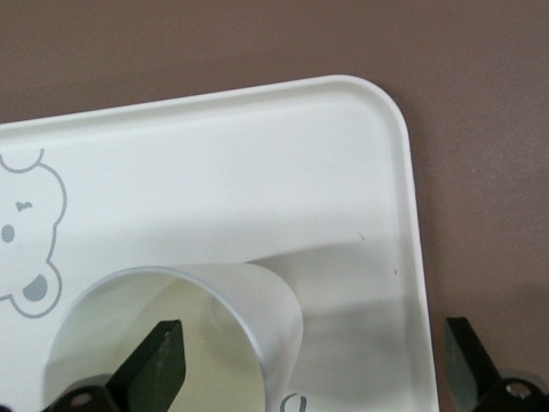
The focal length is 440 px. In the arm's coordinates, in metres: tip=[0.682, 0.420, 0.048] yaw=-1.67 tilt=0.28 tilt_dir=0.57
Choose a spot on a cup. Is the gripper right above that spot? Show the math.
Cup: pixel (239, 314)
Where the gripper would land: (336, 299)
Gap right in the picture ≈ -0.017 m
Gap up in the picture ≈ 0.009 m (as if seen from straight overhead; perspective puts the point's pixel below the landing spot)
Picture right, in the arm's axes = (cos(yaw), sin(yaw)) = (cos(-1.67), sin(-1.67)) = (-0.099, -0.995)
Picture up, in the arm's axes = (-sin(yaw), cos(yaw)) = (0.995, -0.099)
Move = gap right · picture right + gap up · picture up = -0.017 · (-0.099, -0.995) + 0.009 · (0.995, -0.099) = (0.011, 0.016) m
Target = tip + move = (0.682, 0.420) + (0.011, 0.016) = (0.693, 0.436) m
Length of the move = √(0.011² + 0.016²) = 0.019 m
Lined up (within 0.02 m)? 0.019 < 0.02, so yes
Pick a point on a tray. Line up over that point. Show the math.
Tray: pixel (287, 176)
Where the gripper would land: (336, 299)
Gap right in the picture ≈ -0.023 m
Gap up in the picture ≈ 0.059 m
Picture right, in the arm's axes = (cos(yaw), sin(yaw)) = (cos(-1.67), sin(-1.67)) = (-0.099, -0.995)
Picture up, in the arm's axes = (-sin(yaw), cos(yaw)) = (0.995, -0.099)
Move = gap right · picture right + gap up · picture up = -0.023 · (-0.099, -0.995) + 0.059 · (0.995, -0.099) = (0.061, 0.017) m
Target = tip + move = (0.682, 0.420) + (0.061, 0.017) = (0.743, 0.437) m
Length of the move = √(0.061² + 0.017²) = 0.063 m
Lined up before moving (within 0.02 m)? 0.063 ≥ 0.02, so no
